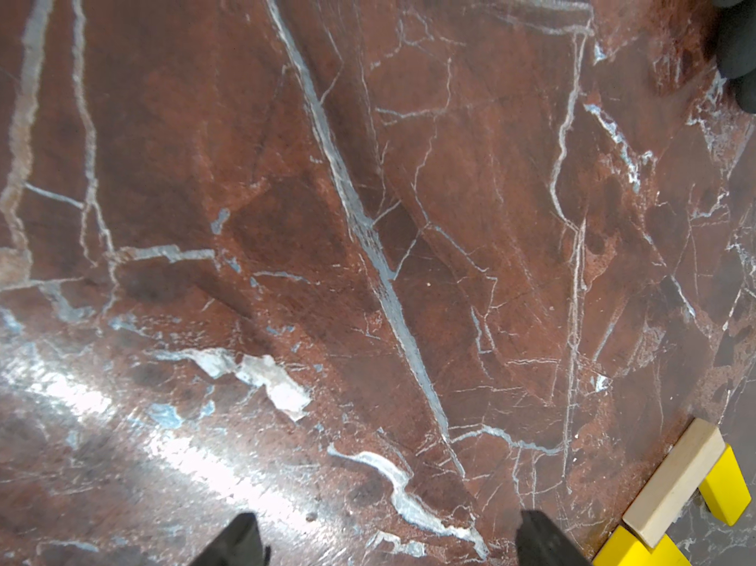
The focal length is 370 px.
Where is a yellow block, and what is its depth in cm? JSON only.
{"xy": [622, 558], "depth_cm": 25.0}
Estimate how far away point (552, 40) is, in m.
0.15
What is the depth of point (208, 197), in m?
0.11
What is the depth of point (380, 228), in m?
0.14
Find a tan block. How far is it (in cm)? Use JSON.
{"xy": [698, 449], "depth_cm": 25.5}
